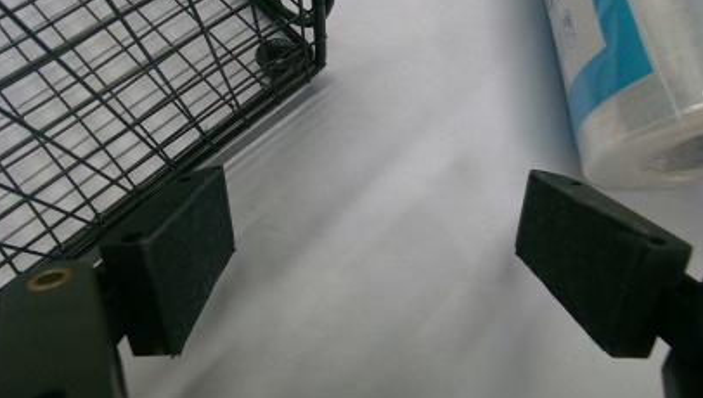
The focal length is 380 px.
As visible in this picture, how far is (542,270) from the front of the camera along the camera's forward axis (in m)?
0.090

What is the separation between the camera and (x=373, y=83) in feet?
0.449

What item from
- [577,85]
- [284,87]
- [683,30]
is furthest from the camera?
[284,87]

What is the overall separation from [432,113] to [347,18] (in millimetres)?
51

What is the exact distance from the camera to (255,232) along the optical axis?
12.0 cm

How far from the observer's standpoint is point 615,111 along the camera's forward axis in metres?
0.096

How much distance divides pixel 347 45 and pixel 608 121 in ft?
0.294

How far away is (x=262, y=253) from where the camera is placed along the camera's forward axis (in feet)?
0.389

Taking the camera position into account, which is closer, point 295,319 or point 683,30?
point 683,30

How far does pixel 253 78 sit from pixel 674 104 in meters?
0.119

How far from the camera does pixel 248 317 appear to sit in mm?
113

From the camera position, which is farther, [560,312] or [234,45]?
[234,45]

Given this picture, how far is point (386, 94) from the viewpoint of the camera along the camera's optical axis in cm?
13.6

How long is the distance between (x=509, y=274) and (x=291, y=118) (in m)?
0.089

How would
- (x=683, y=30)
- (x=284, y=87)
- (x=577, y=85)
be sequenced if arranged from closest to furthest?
(x=683, y=30) < (x=577, y=85) < (x=284, y=87)

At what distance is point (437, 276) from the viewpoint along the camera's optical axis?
0.386ft

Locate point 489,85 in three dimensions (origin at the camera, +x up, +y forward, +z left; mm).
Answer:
(42, 138, -50)

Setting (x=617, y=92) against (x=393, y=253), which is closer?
(x=617, y=92)

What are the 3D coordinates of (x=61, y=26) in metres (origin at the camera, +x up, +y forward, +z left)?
(0.063, 0.136, 0.106)

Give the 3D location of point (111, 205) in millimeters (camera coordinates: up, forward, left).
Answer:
(-2, 121, 78)

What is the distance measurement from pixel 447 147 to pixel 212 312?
9.3cm

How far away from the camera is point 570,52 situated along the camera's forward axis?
0.113 m

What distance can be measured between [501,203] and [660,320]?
0.206 ft
